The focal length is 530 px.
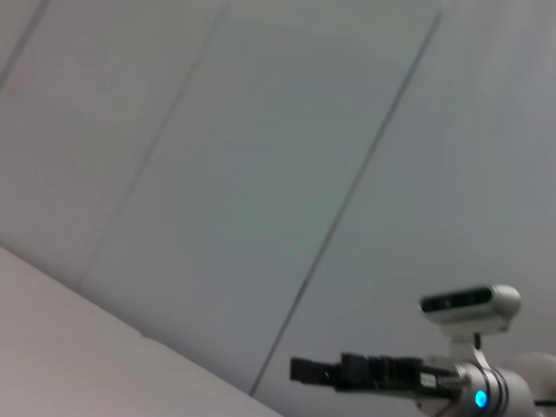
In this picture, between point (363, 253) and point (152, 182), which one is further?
point (152, 182)

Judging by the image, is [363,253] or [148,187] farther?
[148,187]

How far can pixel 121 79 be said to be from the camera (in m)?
1.07

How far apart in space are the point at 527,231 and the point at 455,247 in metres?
0.11

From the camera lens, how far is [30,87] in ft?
3.67

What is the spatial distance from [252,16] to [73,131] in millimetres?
425

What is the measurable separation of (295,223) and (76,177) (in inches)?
17.93

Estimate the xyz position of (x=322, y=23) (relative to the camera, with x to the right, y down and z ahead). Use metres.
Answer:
(0.093, -0.351, 0.992)

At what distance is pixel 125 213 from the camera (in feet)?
3.34

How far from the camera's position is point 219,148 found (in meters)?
0.99

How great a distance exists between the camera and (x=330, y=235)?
2.989 ft

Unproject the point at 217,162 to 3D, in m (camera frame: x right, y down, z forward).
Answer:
(-0.103, -0.092, 0.990)

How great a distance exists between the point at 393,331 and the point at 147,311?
0.44 metres

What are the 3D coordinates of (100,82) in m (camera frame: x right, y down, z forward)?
(-0.350, -0.264, 1.084)

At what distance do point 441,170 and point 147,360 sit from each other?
21.87 inches

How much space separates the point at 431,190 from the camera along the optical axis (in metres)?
0.88

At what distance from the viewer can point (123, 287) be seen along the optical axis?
989 mm

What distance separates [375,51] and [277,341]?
1.776 ft

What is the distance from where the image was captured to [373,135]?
3.038 feet

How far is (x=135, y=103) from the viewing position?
3.466 feet

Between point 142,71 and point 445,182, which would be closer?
point 445,182
